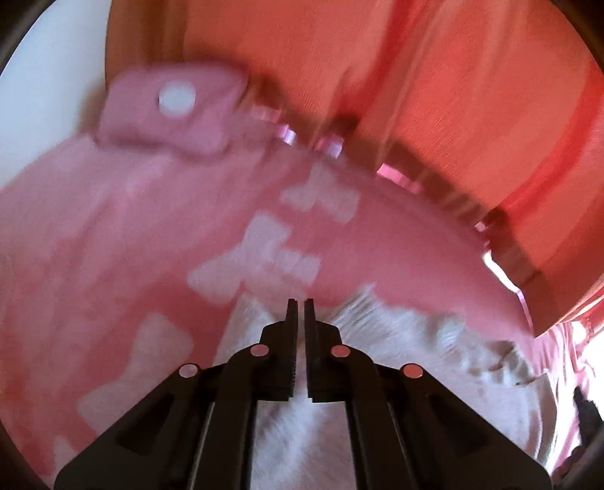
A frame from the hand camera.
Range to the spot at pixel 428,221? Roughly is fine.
Roughly 35 centimeters.
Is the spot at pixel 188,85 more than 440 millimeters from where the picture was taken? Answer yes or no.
No
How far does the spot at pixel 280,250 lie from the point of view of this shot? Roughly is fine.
23 centimeters or so.
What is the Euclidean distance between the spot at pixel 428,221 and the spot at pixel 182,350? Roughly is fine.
That's roughly 39 centimeters.
